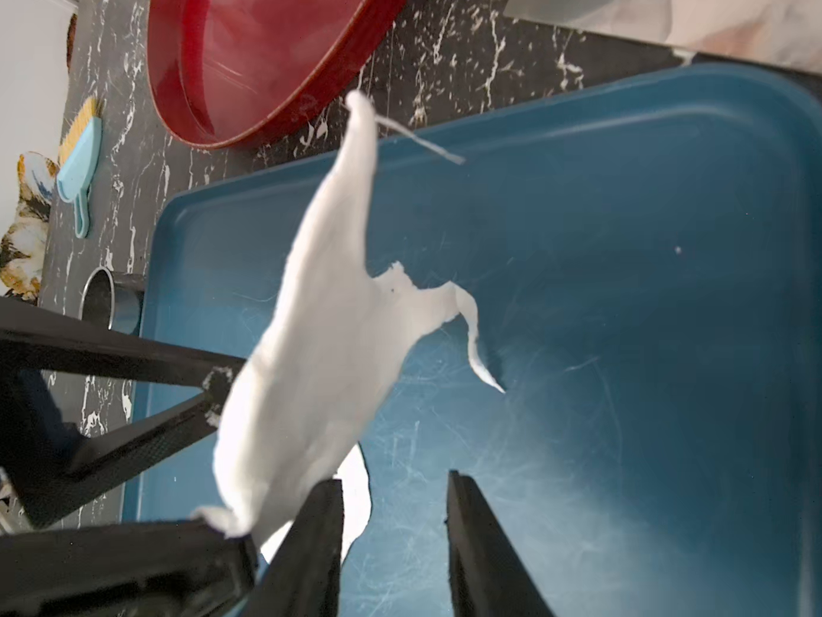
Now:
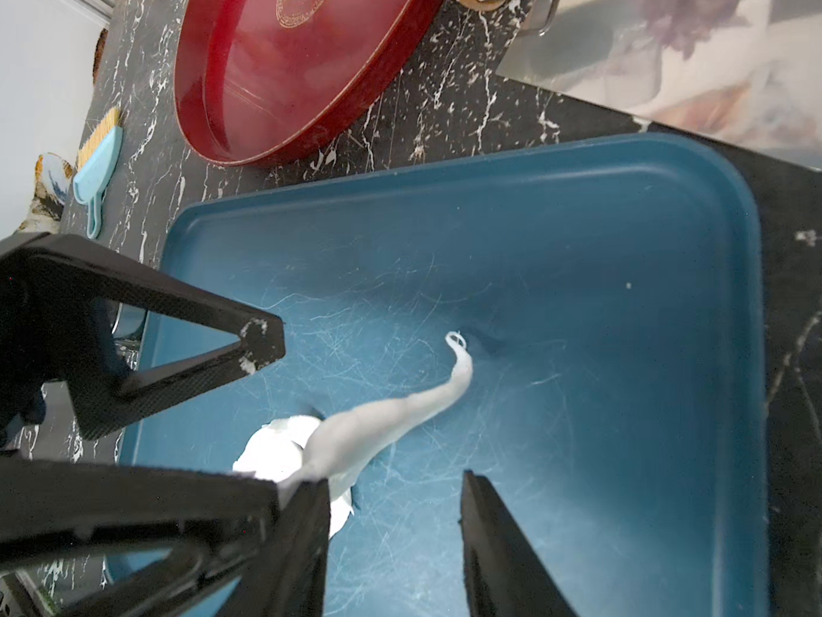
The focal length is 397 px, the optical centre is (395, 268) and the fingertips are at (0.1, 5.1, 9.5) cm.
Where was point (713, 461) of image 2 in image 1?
[794, 451]
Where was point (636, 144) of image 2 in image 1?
[680, 81]
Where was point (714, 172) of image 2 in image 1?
[785, 105]
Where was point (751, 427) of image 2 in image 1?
out of view
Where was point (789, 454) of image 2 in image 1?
out of view
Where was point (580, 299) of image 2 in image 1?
[619, 269]
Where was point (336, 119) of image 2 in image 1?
[324, 86]
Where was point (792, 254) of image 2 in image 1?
out of view
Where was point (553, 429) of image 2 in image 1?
[594, 419]
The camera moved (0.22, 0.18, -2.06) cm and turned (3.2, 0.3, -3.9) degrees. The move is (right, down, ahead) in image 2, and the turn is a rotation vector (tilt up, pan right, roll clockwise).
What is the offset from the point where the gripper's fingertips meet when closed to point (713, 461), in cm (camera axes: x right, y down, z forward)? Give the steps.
In image 1: (794, 451)
Lens distortion: small
Corrected for the turn = (794, 451) rotated by (-3.2, -0.3, 3.9) degrees = (787, 505)
Parallax in x = 787 - 713 = 74 px
Pixels from centre = 787 - 395 = 392 px
Depth = (focal length * move right - pixels from centre * move ahead) / parallax = (397 * 0.22 - 392 * (-2.06)) / 74 = (87.34 - (-807.52)) / 74 = 894.86 / 74 = 12.1 cm
Right of the camera: about 9.7 cm
Down from the camera: about 5.5 cm
From the fingertips = (right, down, depth) - fingertips = (9.7, 5.5, 12.1) - (0.1, 5.1, 9.5) = (9.6, 0.4, 2.6) cm
Would closing now pinch that exact spot? no
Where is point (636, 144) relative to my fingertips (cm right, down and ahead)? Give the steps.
In image 1: (680, 81)
Lens distortion: small
Corrected for the turn = (680, 81) rotated by (-3.2, -0.3, 3.9) degrees = (681, 127)
Parallax in x = 681 - 636 = 45 px
Pixels from centre = 681 - 395 = 286 px
Depth = (focal length * move right - pixels from centre * move ahead) / parallax = (397 * 0.22 - 286 * (-2.06)) / 45 = (87.34 - (-589.16)) / 45 = 676.5 / 45 = 15.0 cm
Right of the camera: about 9.1 cm
Down from the camera: about -4.4 cm
From the fingertips = (right, down, depth) - fingertips = (9.1, -4.4, 15.0) - (0.1, 5.1, 9.5) = (9.0, -9.5, 5.5) cm
Would closing now pinch that exact spot? no
